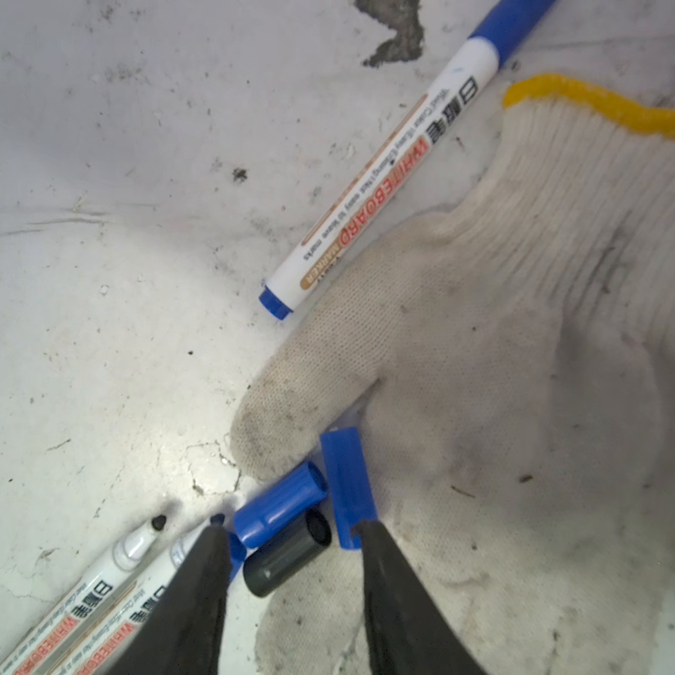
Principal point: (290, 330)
What is the vector from the point where the gripper's fingertips close together to the glove? Camera axes: x right, y down, z forward. Unit: m.
0.070, -0.052, 0.025
